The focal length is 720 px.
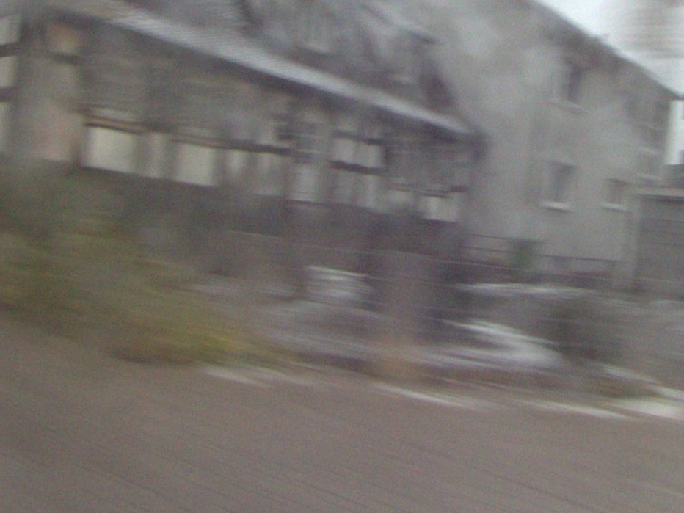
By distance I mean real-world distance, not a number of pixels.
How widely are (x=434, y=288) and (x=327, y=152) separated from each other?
30.8 ft

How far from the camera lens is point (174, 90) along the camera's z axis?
13622 mm

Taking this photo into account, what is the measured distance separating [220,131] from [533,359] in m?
9.17

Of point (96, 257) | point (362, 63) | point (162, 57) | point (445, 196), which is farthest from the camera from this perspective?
point (445, 196)

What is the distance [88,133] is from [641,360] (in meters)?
9.76

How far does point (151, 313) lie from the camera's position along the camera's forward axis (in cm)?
597

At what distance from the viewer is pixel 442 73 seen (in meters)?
21.3

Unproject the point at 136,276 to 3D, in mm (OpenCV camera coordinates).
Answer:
(-1680, 153, 6321)

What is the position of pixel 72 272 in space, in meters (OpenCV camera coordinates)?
(-2.29, 0.13, 6.63)

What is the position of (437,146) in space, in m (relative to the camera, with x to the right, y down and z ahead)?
(2.61, -2.87, 19.35)

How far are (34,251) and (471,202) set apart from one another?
1479cm

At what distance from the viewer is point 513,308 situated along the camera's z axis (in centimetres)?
752

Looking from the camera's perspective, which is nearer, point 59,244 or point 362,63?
point 59,244

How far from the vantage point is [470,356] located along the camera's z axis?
22.9ft

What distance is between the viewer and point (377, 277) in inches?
304

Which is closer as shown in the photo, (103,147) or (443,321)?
(443,321)

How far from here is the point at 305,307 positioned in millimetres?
8726

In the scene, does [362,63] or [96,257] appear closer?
[96,257]

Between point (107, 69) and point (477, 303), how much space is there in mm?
8464

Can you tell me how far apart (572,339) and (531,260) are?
10.0 meters

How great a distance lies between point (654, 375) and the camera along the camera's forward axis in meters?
6.36

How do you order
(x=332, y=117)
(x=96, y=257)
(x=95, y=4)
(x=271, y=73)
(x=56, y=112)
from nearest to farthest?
1. (x=96, y=257)
2. (x=95, y=4)
3. (x=56, y=112)
4. (x=271, y=73)
5. (x=332, y=117)

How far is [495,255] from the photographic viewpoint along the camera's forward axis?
18566mm
